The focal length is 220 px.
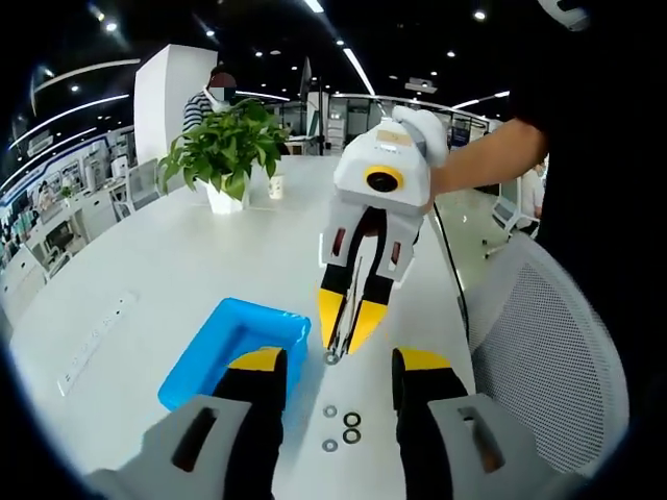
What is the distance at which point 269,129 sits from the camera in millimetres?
520

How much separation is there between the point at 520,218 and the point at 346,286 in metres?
1.988

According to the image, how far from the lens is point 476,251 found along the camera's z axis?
196.8 cm

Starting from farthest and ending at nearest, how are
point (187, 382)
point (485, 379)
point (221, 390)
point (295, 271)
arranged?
point (295, 271)
point (485, 379)
point (187, 382)
point (221, 390)

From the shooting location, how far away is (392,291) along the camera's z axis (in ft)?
1.178

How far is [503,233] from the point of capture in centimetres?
234.4

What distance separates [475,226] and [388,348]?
290.3 centimetres

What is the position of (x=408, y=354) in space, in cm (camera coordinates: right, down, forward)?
(3.3, 4.9, 9.2)

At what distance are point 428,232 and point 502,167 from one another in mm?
325

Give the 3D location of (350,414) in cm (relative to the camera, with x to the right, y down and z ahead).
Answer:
(1.4, 17.3, 18.7)

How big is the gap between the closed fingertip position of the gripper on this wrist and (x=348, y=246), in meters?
0.093

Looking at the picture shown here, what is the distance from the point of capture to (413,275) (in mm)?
396

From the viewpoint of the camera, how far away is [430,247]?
485 millimetres

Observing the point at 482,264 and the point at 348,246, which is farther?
the point at 482,264

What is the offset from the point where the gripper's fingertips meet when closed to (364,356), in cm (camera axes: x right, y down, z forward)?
(3.0, 7.5, 13.7)

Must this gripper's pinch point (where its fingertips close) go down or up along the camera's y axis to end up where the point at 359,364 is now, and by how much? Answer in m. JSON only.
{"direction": "down", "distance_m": 0.080}

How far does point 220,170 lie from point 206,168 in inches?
1.74

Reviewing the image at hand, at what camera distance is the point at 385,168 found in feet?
0.447

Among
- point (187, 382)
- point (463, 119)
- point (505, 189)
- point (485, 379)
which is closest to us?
point (187, 382)

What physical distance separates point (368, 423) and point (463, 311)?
0.830 ft

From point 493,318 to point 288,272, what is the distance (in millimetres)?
358

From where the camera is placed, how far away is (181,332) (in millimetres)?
250

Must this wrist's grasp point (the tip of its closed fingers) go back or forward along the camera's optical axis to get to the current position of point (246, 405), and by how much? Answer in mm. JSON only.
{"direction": "back", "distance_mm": 60}

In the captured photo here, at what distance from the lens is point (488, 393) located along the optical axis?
0.648ft

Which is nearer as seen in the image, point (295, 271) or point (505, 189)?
point (295, 271)

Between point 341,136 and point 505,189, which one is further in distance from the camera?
point 341,136

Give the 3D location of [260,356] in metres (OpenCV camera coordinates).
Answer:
(-0.036, 0.049, 0.090)
